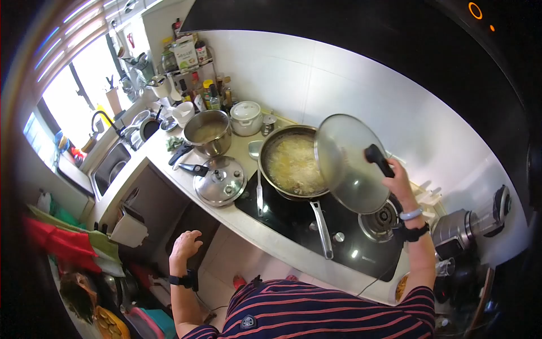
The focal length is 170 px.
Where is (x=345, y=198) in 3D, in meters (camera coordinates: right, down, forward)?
(0.205, 0.098, 0.492)

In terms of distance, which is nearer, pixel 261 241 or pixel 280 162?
pixel 261 241

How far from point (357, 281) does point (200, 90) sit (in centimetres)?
118.9

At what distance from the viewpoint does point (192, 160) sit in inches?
30.95

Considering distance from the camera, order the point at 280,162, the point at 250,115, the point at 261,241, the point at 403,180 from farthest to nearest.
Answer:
the point at 250,115 → the point at 280,162 → the point at 261,241 → the point at 403,180

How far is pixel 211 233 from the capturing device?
1.246m

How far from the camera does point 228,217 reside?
65.0 cm

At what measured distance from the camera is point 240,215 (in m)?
0.655

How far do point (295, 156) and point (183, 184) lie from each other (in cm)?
52.2

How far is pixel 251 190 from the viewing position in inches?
27.80

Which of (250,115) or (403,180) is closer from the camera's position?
(403,180)

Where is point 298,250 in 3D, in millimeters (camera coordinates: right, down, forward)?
(78, 305, 581)

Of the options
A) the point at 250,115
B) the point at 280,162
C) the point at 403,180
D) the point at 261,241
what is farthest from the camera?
the point at 250,115

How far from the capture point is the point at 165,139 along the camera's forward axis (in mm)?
864

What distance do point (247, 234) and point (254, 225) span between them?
0.047m

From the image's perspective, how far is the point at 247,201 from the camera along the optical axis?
68.0cm

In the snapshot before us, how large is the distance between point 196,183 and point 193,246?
34.8 cm

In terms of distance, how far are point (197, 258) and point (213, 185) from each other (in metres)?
0.772

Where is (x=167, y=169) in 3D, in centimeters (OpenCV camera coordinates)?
(-56.5, 1.5, 75.8)

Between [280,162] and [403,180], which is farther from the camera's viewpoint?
[280,162]

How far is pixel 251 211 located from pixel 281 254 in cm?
20.4

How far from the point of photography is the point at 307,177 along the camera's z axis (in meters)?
0.641

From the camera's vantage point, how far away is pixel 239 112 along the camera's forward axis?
803 mm
